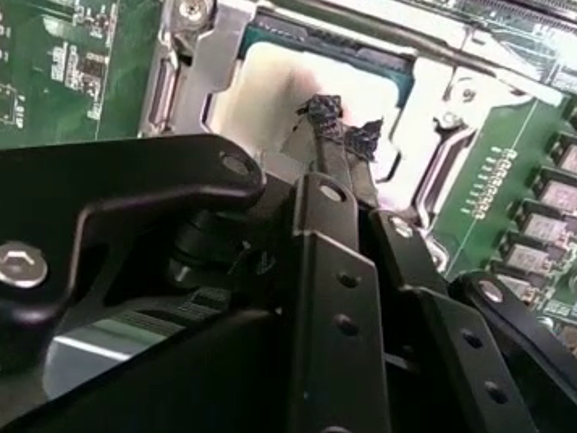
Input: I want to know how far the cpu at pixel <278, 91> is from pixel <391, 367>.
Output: Roughly 8.5 centimetres.
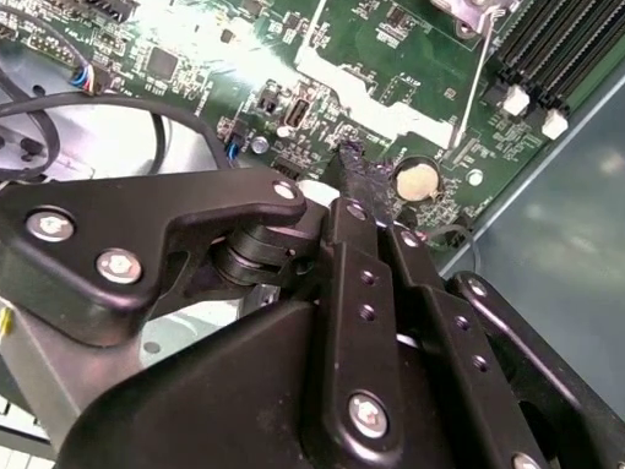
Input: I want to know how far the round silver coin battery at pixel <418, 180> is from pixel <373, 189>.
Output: Roughly 8.0 centimetres.
